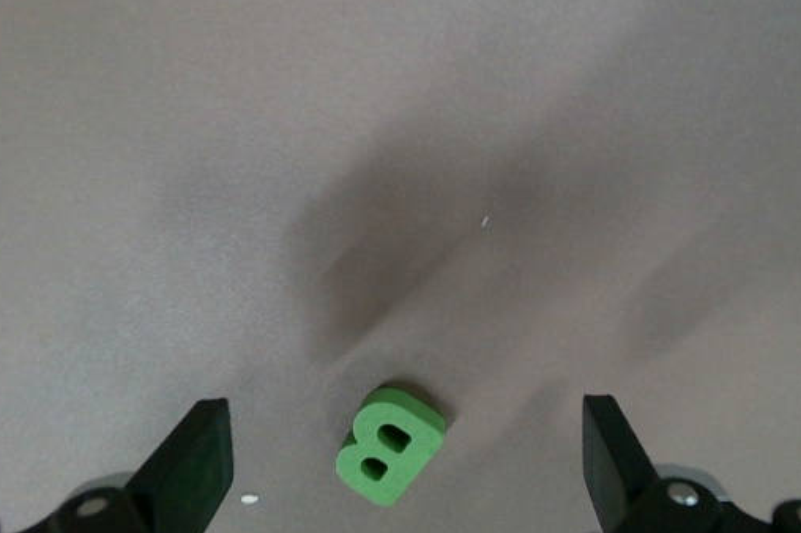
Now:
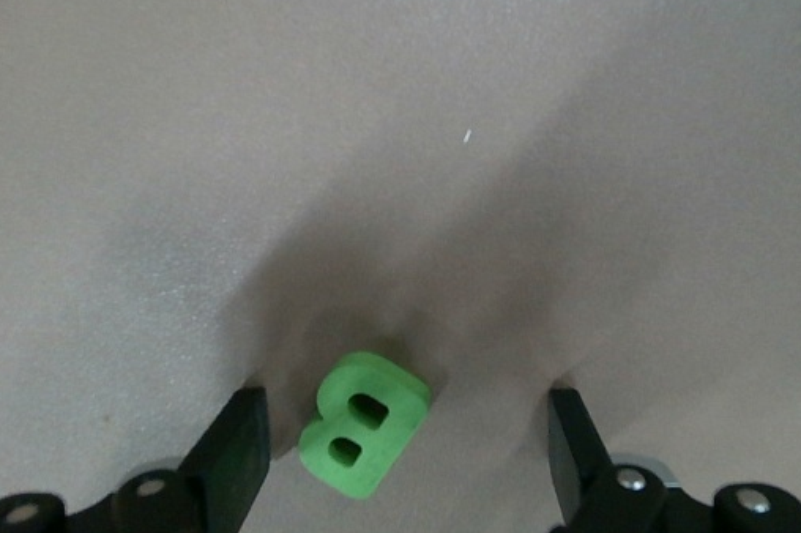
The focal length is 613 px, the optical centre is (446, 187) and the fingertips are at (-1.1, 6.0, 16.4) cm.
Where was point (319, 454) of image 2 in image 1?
[353, 470]
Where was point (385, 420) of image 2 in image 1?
[408, 446]
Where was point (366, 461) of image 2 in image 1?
[391, 476]
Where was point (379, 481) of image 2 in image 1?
[400, 493]
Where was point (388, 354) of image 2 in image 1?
[414, 390]
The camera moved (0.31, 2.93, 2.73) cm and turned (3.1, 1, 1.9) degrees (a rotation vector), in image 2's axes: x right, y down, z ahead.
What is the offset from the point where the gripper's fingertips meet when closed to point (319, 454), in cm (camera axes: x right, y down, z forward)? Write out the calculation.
Same point in image 1: (353, 470)
Lens distortion: small
With the camera's turn undone = (353, 470) rotated by (-3.1, -1, -1.9) degrees = (350, 515)
Parallax in y = 515 - 454 = 61 px
Pixels from centre = 515 - 187 = 328 px
Depth = (focal length * move down - pixels from centre * move ahead) / parallax = (613 * 2.93 - 328 * 2.73) / 61 = (1796.09 - 895.44) / 61 = 900.65 / 61 = 14.8 cm
Right of the camera = (x - centre x) * depth / focal length = (319 - 446) * 14.8 / 613 = -3.1 cm
Down from the camera = (y - centre y) * depth / focal length = (454 - 187) * 14.8 / 613 = 6.4 cm
Offset = (right, down, depth) - fingertips = (-3.1, 6.4, 14.8) - (-1.1, 6.0, 16.4) = (-2.0, 0.4, -1.6) cm
Would closing now pinch that exact spot? maybe
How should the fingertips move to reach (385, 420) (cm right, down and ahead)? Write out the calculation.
Same point in image 1: (408, 446)
Lens distortion: small
With the camera's turn undone = (408, 446) rotated by (-3.1, -1, -1.9) degrees = (406, 488)
Parallax in y = 488 - 420 = 68 px
Pixels from centre = 488 - 187 = 301 px
Depth = (focal length * move down - pixels from centre * move ahead) / parallax = (613 * 2.93 - 301 * 2.73) / 68 = (1796.09 - 821.73) / 68 = 974.36 / 68 = 14.3 cm
Right of the camera = (x - centre x) * depth / focal length = (385 - 446) * 14.3 / 613 = -1.4 cm
Down from the camera = (y - centre y) * depth / focal length = (420 - 187) * 14.3 / 613 = 5.4 cm
Offset = (right, down, depth) - fingertips = (-1.4, 5.4, 14.3) - (-1.1, 6.0, 16.4) = (-0.3, -0.6, -2.1) cm
Would closing now pinch that exact spot? yes
